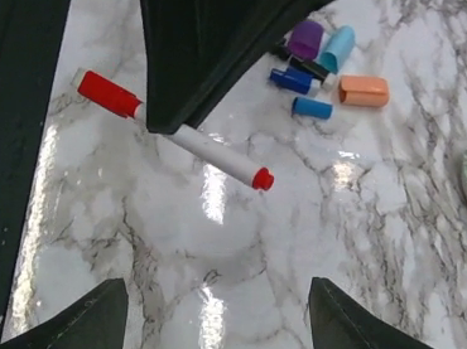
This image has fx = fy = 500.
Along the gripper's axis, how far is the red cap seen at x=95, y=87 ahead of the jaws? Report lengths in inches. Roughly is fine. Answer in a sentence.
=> Measured along the approach axis, the fingertips are short of the red cap seen at x=95, y=87 by 4 inches.
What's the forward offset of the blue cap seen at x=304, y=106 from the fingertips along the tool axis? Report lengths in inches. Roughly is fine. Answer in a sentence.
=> The remaining forward travel before the fingers are even with the blue cap seen at x=304, y=106 is 9 inches.
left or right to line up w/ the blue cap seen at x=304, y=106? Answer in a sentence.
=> With the gripper as reference, the blue cap seen at x=304, y=106 sits to the right.
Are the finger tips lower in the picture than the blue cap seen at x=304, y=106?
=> Yes.
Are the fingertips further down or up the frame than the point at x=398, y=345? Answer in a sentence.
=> The fingertips are further up in the frame.
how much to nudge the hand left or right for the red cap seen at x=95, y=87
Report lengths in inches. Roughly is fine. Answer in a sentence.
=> The TCP must translate sideways to align with the red cap seen at x=95, y=87, by 2 inches to the left.
